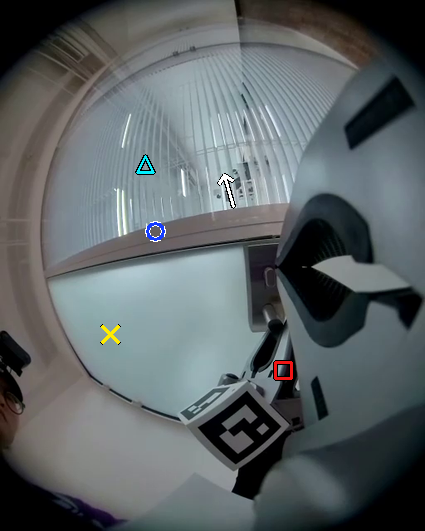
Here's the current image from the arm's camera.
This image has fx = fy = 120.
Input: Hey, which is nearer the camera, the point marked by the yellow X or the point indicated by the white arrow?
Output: the point indicated by the white arrow
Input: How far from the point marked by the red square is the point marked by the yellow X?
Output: 58.4 centimetres
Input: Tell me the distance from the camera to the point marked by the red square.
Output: 10.3 centimetres
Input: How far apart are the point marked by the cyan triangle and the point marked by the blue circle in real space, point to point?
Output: 18.8 centimetres
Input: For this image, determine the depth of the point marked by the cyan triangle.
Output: 24.2 centimetres
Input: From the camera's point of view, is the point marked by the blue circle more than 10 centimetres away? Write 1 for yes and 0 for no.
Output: 1
